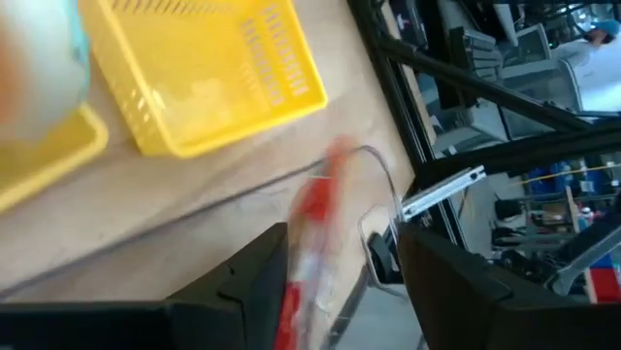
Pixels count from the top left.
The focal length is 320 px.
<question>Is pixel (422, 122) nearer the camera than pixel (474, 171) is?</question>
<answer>No.</answer>
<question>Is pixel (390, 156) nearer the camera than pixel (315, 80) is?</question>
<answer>No.</answer>
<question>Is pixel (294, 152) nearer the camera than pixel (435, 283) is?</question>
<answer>No.</answer>
